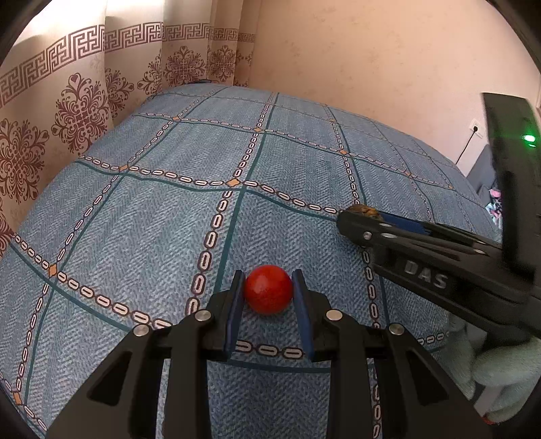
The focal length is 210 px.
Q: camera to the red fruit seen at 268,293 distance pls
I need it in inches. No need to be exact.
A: 4 in
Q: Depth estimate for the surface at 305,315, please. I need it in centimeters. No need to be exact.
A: 8 cm
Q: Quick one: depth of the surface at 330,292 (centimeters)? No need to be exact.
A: 14 cm
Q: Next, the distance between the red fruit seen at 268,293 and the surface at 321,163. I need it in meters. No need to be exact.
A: 0.19 m
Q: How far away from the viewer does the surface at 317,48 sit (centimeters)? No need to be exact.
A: 76 cm
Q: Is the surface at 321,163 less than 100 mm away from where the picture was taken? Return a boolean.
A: false
